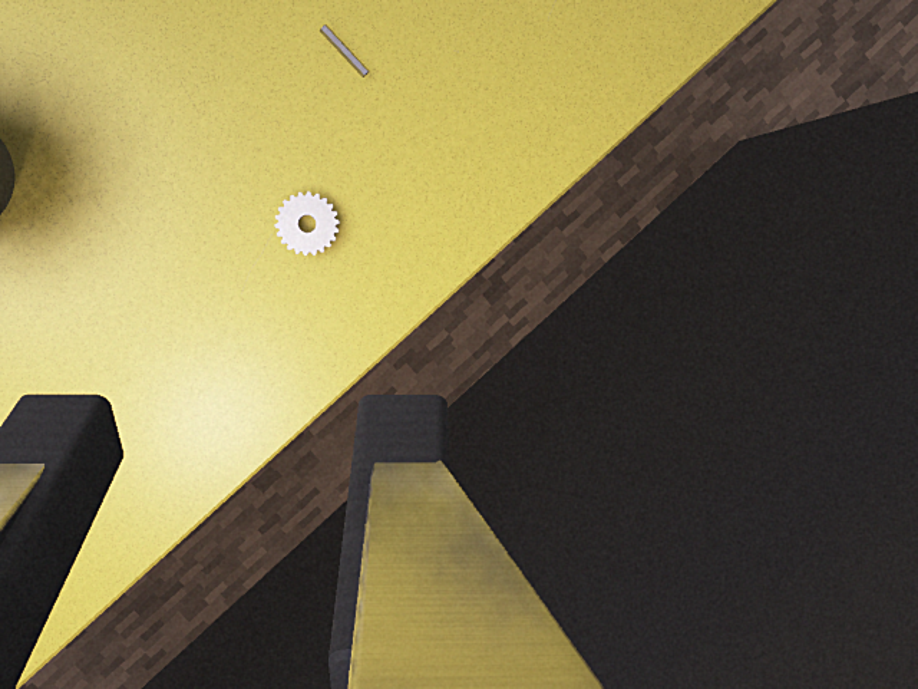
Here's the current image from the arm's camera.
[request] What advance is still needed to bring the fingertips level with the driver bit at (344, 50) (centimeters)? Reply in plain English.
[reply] For the fingertips to be even with the driver bit at (344, 50), the arm must advance 37.6 centimeters.
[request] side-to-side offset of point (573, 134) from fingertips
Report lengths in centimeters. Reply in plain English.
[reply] Seen from the wrist camera, point (573, 134) is offset from the fingertips by 9.9 centimeters to the right.
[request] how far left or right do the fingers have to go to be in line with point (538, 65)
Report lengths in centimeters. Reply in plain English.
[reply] The lateral shift required before the jaws line up with point (538, 65) is 8.0 centimeters to the right.
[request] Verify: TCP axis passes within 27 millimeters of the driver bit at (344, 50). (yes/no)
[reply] no
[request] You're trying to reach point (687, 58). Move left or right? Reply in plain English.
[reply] Relative to my fingers, point (687, 58) is on my right.
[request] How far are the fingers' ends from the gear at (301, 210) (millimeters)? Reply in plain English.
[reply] The gear at (301, 210) lies roughly 355 millimeters from the fingertips.
